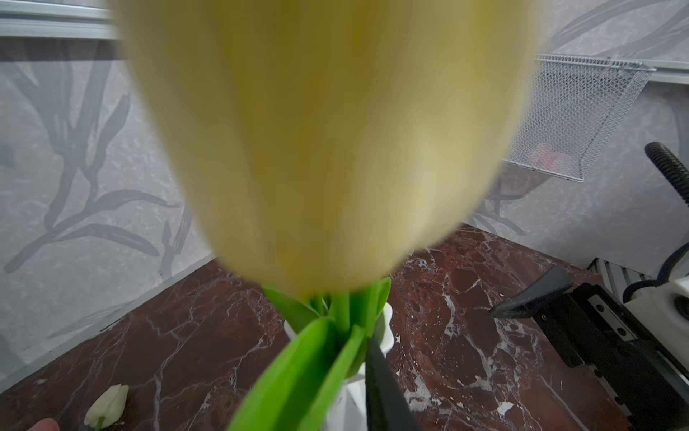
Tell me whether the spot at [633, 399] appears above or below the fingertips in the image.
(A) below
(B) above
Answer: A
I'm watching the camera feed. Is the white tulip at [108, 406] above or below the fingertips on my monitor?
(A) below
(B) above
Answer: A
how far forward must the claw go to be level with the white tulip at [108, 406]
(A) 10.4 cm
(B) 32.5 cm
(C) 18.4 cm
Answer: A
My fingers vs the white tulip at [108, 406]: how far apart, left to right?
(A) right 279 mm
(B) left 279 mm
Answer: B
